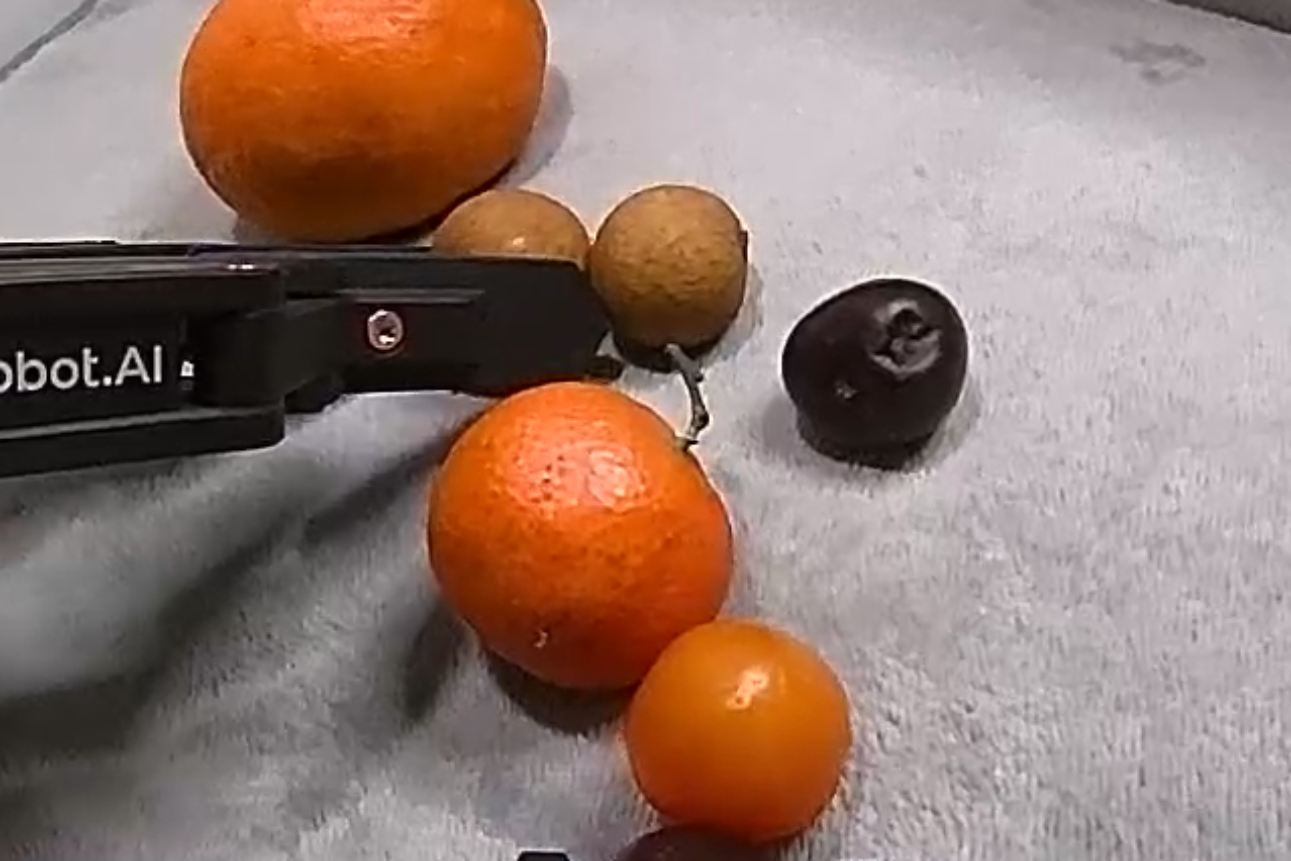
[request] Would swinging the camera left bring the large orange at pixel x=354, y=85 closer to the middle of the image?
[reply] yes
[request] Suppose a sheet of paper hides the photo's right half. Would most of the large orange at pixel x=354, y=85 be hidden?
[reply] no
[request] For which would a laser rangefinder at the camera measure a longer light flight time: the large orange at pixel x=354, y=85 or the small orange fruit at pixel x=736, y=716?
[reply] the large orange
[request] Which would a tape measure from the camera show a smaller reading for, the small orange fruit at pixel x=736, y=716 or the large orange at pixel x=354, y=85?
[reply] the small orange fruit
